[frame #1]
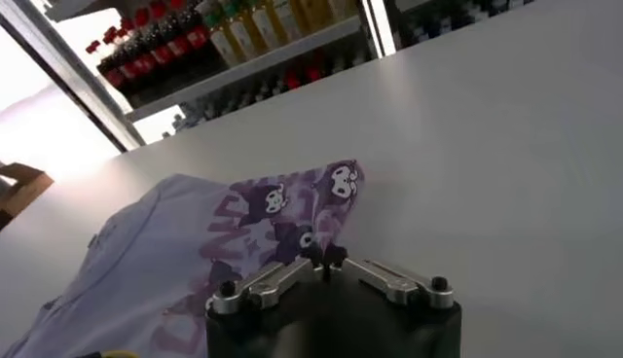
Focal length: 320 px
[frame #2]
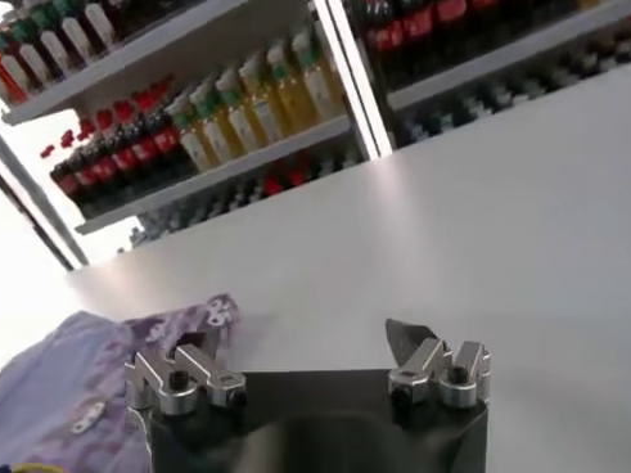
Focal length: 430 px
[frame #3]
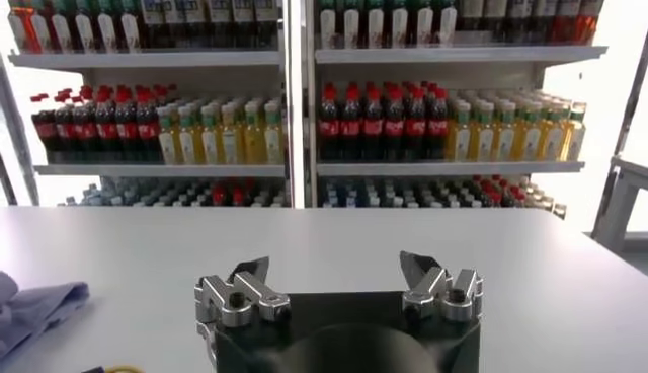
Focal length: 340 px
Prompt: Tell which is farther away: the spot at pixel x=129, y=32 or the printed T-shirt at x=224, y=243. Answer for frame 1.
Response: the spot at pixel x=129, y=32

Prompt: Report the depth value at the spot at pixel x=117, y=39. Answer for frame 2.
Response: 1030 mm

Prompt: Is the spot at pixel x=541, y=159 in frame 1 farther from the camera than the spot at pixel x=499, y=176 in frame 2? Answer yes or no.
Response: no

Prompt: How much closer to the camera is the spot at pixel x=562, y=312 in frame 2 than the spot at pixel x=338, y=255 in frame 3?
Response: 202 mm

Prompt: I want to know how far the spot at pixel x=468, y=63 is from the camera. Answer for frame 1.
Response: 326 mm

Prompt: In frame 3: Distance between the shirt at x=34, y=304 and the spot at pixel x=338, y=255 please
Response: 332 mm

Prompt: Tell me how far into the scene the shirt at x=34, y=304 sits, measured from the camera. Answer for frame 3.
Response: 336 mm

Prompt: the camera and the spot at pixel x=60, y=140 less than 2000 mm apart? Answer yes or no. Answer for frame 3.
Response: yes

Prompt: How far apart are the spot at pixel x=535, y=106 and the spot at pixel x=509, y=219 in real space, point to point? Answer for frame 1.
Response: 113 mm

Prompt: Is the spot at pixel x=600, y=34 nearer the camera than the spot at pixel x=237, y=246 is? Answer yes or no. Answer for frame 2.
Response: no

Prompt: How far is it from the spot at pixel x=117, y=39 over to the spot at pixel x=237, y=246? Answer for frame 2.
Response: 828 mm

